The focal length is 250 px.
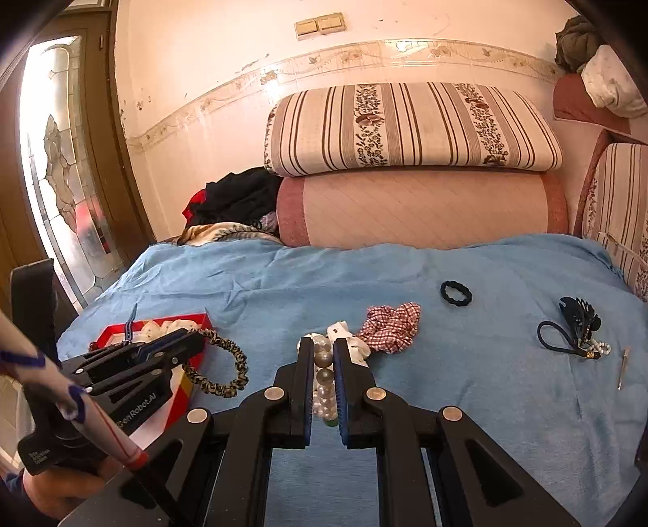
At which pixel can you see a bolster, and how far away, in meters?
[421,207], 0.506 meters

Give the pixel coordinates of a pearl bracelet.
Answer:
(324, 399)

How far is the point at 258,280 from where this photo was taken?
49.0 cm

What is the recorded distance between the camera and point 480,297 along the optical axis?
0.328 m

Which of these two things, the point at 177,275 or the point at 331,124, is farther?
the point at 177,275

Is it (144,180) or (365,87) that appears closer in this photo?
(365,87)

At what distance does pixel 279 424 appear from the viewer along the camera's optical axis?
68 mm

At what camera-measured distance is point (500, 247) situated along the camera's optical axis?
1.434ft

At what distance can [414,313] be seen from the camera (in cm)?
28.4

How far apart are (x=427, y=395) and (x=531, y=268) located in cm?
34.3

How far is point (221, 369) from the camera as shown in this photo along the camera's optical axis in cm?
30.4

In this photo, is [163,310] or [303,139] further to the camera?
[303,139]

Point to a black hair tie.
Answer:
(456, 293)

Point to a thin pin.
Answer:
[624, 367]

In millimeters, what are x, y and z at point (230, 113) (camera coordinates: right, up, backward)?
(-347, 647, -762)

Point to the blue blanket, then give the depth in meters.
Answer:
(446, 365), 0.250 meters

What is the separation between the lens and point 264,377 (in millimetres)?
288

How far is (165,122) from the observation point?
2.723 ft

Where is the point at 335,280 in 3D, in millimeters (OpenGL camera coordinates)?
(27, 0, -442)

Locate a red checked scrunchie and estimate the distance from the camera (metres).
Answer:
(391, 324), 0.276 metres

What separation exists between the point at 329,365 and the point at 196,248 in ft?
2.187

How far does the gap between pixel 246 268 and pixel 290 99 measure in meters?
0.487

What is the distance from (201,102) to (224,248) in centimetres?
70.5
